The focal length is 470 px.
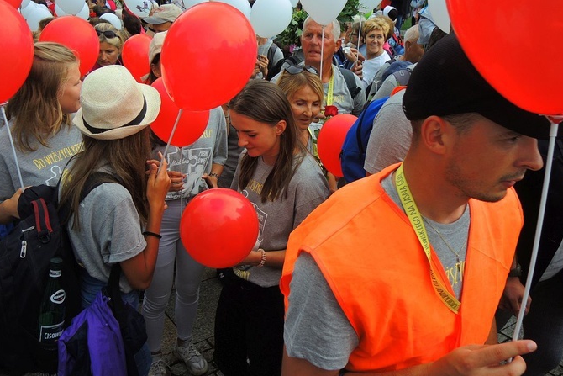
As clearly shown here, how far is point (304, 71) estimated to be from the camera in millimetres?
3164

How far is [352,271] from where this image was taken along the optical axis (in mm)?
1215

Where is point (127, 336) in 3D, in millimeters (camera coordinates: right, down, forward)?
(-662, 639, 2010)

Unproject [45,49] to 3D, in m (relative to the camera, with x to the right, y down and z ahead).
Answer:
(-1.28, -0.75, 2.53)

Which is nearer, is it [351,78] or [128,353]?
[128,353]

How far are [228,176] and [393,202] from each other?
8.18 feet

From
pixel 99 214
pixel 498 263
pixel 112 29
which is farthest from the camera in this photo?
pixel 112 29

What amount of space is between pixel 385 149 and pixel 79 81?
1701 mm

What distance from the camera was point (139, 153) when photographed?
2.16m

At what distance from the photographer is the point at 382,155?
212cm

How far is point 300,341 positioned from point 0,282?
139 cm

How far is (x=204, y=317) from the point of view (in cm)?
369

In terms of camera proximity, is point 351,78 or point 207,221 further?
point 351,78

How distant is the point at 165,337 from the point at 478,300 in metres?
2.66

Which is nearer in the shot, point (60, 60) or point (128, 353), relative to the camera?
point (128, 353)

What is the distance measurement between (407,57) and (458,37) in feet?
12.9

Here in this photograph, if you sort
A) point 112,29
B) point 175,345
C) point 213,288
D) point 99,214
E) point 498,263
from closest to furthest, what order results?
1. point 498,263
2. point 99,214
3. point 175,345
4. point 213,288
5. point 112,29

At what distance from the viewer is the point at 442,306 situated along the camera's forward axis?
1290 millimetres

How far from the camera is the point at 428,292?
1.26 m

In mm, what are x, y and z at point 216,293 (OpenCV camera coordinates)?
(-558, 907, 4004)

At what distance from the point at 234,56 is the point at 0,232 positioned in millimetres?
1949

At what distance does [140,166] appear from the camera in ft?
7.06

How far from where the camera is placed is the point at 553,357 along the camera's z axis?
8.28 feet
